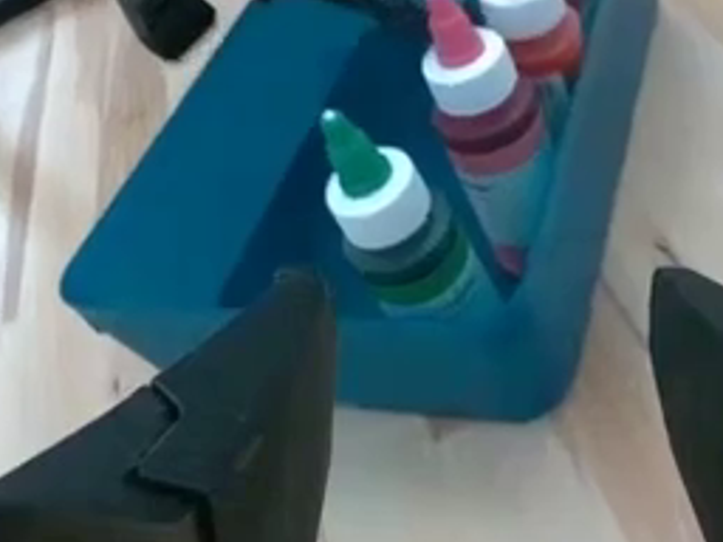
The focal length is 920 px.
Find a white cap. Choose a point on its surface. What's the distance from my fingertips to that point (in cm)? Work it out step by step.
Where the fingertips would meet: at (497, 301), depth: about 10.9 cm
White cap: at (470, 86), depth: about 26.8 cm
Ahead = object depth - fingertip depth = 26.8 - 10.9 = 15.9 cm
Right of the fingertips: about 0.8 cm
Down from the fingertips: about -3.6 cm
Straight-line distance = sqrt(ahead^2 + right^2 + down^2) = sqrt(15.9^2 + 0.8^2 + (-3.6)^2) = 16.3 cm
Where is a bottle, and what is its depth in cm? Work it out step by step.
Pixel: (408, 247)
Edges: (344, 242), (424, 188)
Size in pixels = sqrt((424 - 344)^2 + (242 - 188)^2) = 97 px
Physical size: about 2.7 cm
Distance from the camera = focal length * physical size / size in pixels = 920 * 2.7 / 97 = 25.6 cm
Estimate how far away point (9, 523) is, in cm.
3.6
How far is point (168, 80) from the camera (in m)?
0.57
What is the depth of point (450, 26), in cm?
26.6
